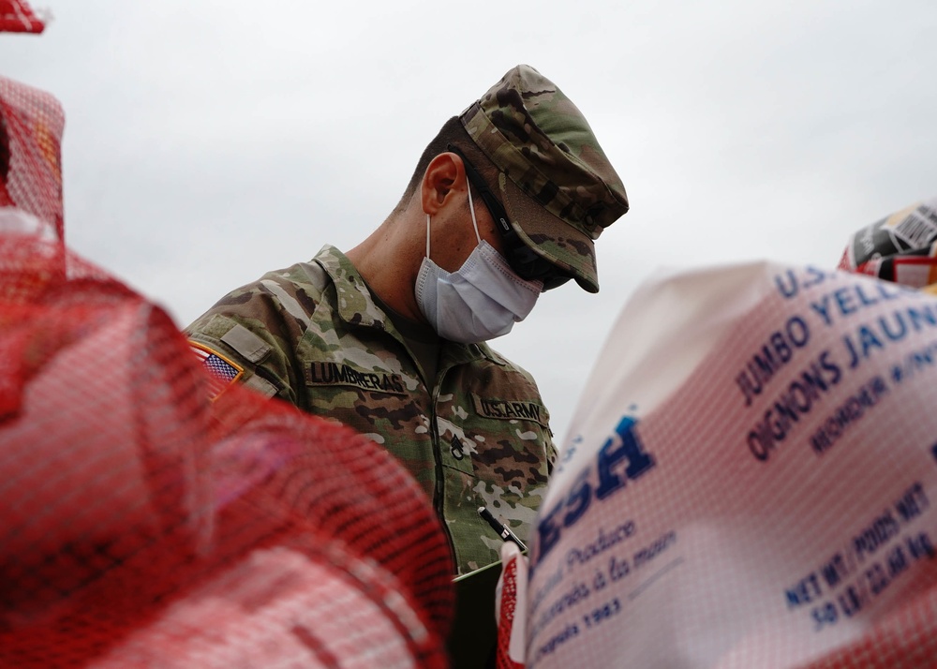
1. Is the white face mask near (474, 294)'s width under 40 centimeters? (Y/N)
Y.
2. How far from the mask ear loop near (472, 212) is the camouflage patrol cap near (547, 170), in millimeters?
89 millimeters.
